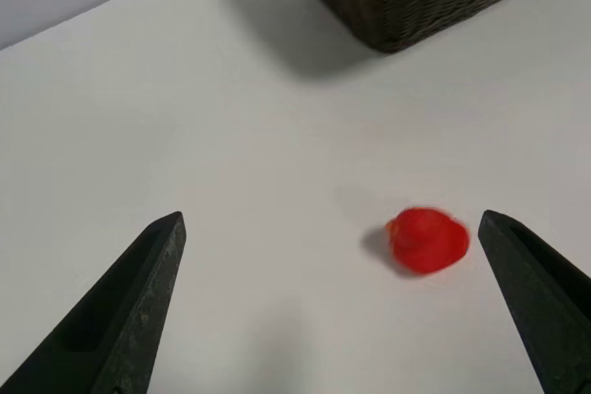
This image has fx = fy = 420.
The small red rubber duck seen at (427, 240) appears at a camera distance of 26 centimetres.
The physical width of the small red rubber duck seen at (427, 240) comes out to 5 centimetres.
